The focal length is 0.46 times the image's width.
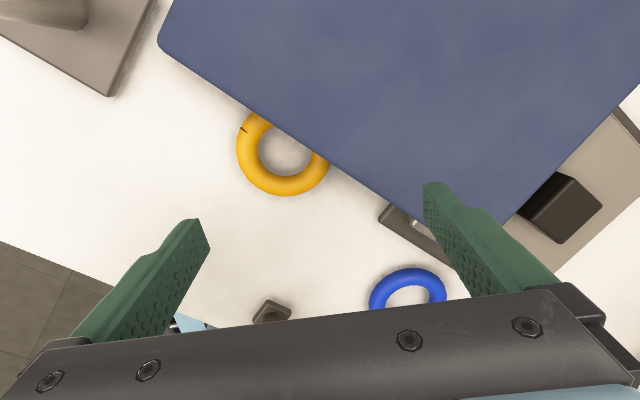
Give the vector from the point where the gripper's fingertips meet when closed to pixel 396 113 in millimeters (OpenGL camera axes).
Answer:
(51, 61, -30)

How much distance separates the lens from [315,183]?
22.3 centimetres

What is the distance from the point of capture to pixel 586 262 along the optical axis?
301 mm

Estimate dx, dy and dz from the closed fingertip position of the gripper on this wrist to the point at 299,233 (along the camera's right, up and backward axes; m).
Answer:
(-0.013, -0.019, -0.102)

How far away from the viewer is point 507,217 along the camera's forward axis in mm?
213

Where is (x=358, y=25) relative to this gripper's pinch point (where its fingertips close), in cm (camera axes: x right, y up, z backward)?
(2.5, 10.4, -1.2)

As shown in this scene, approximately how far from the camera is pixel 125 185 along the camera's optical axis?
223mm

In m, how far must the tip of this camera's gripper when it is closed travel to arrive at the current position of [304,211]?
0.10

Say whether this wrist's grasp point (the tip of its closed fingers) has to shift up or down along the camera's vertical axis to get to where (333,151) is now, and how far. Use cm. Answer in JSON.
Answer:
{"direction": "up", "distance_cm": 3.9}

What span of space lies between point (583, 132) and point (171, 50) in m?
0.25

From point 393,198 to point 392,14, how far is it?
10.7 cm

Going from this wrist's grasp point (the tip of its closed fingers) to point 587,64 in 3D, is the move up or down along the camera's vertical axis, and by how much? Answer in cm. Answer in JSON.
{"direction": "up", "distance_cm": 8.9}

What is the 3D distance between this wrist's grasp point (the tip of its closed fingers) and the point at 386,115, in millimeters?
80

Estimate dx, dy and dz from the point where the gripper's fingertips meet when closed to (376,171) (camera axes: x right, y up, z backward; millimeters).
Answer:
(41, 27, -42)

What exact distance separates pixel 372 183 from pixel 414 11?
0.10 m

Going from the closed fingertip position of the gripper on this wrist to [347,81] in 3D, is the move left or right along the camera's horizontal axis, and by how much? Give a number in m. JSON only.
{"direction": "right", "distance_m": 0.020}

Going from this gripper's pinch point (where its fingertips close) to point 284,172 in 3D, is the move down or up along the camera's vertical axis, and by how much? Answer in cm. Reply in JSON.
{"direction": "up", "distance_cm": 3.0}

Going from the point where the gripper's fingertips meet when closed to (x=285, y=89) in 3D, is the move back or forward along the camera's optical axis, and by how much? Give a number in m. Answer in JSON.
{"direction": "forward", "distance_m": 0.022}

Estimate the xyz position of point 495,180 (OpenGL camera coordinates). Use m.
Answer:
(0.117, 0.013, -0.202)

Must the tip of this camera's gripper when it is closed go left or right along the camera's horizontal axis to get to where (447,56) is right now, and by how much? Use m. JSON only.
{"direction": "right", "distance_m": 0.077}
